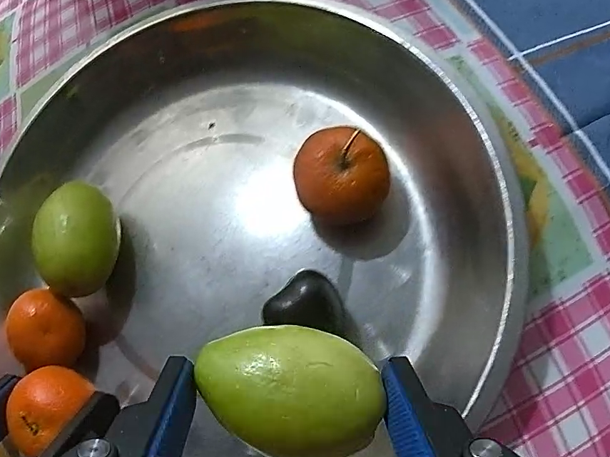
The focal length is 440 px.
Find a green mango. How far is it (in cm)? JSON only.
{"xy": [294, 393], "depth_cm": 10.4}
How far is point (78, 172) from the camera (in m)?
0.198
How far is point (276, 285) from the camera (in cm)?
16.7
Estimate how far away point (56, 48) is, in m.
0.239
